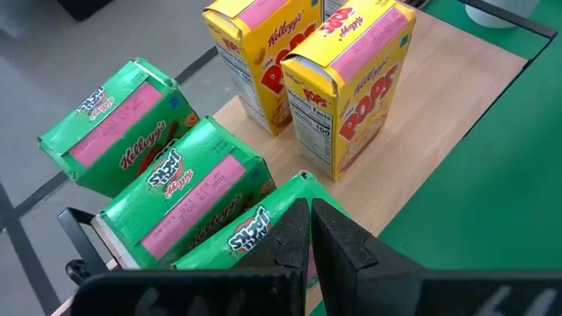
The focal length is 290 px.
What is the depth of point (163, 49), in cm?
177.9
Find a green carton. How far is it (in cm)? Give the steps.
Pixel: (108, 140)
Endpoints: (68, 174), (173, 79)
Apparent span = √((173 − 68)² + (174 − 79)²) = 142 px
Physical span ≈ 7.4 cm
Depth = focal length × physical span ÷ apparent span = 290 × 7.4 ÷ 142 = 15.1 cm
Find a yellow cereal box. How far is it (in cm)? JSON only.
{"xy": [342, 67], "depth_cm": 14.5}
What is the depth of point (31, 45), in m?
1.985
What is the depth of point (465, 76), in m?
0.277
